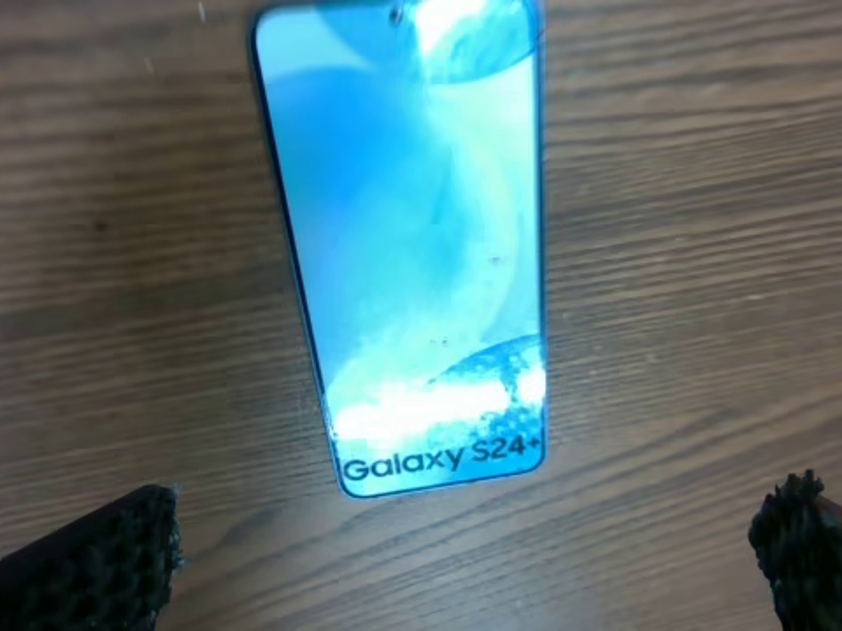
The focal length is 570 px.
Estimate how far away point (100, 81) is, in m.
0.146
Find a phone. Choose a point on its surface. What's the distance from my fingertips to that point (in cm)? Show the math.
Where the fingertips would meet: pixel (446, 518), depth ≈ 9.5 cm
Phone: pixel (399, 81), depth ≈ 15.0 cm
Forward = object depth − fingertip depth = 15.0 − 9.5 = 5.5 cm
Right of the fingertips ≈ -1.3 cm
Down from the fingertips ≈ -9.6 cm
Distance = √(forward² + right² + down²) = √(5.5² + (-1.3)² + (-9.6)²) = 11.1 cm
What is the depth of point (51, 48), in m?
0.142
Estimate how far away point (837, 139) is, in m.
0.184
